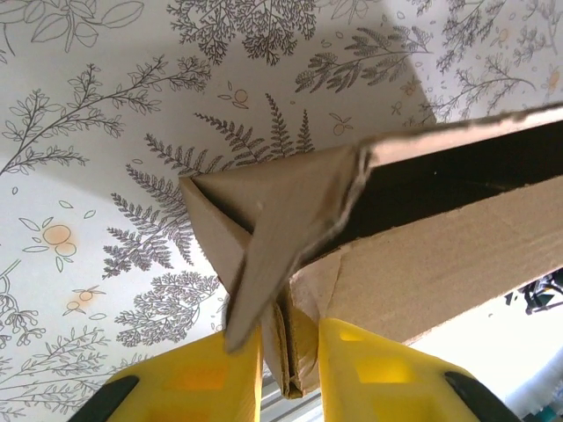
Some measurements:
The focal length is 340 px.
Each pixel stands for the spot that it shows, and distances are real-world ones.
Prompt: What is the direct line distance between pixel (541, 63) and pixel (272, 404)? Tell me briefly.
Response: About 15.5 inches.

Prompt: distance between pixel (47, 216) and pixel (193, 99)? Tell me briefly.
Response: Around 3.9 inches, point to point.

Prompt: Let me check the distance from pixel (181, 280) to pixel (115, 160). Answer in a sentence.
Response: I'd say 3.5 inches.

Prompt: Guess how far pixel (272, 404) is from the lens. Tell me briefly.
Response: Looks like 12.7 inches.

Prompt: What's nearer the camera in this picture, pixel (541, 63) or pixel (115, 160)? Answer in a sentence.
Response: Pixel (115, 160) is nearer the lens.

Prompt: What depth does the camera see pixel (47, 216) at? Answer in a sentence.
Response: It's about 7.0 inches away.

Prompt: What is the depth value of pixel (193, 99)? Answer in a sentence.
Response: The depth is 7.3 inches.

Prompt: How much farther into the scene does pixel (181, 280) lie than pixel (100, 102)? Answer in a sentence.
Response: I'd say 2.4 inches.

